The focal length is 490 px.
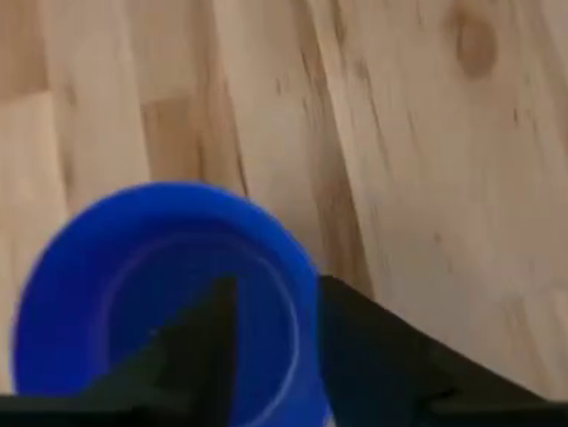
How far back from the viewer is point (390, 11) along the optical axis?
22.5 cm

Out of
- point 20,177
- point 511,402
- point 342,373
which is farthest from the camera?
point 20,177

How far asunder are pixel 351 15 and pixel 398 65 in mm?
32

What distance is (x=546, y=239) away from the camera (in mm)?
206

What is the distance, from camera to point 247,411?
0.205 metres

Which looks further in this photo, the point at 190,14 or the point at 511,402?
the point at 190,14

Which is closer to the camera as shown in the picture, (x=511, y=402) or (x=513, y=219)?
(x=511, y=402)

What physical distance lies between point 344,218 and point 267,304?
50 millimetres

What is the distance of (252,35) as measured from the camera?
0.749ft

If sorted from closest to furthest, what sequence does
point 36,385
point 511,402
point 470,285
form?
point 511,402, point 36,385, point 470,285

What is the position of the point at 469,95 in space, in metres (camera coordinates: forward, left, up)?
(0.217, -0.079, 0.050)

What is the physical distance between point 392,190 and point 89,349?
5.84 inches

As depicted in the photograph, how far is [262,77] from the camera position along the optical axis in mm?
225

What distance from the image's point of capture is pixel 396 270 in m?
0.209

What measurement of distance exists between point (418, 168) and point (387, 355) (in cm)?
15.5

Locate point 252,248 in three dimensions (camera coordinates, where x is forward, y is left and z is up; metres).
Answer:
(0.210, 0.014, -0.015)

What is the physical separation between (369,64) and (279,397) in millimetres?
150

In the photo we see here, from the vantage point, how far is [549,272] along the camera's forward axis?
205 mm

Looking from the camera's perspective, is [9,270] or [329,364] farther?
[9,270]

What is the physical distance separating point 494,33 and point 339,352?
185 millimetres

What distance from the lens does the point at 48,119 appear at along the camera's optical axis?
231 mm

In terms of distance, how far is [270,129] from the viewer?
222 mm

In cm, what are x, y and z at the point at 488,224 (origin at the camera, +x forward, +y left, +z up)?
(20.9, -8.4, -0.4)
